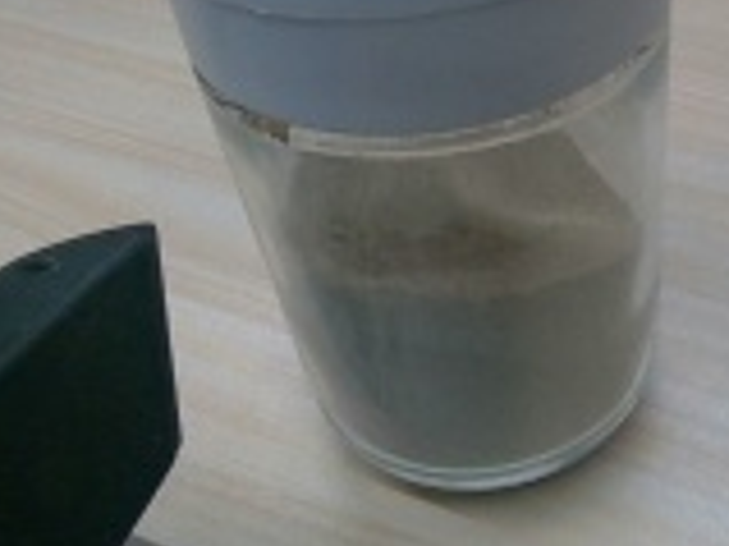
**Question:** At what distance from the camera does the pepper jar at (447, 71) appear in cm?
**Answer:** 8.2 centimetres

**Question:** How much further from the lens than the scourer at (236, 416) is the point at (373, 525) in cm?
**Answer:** not in the image

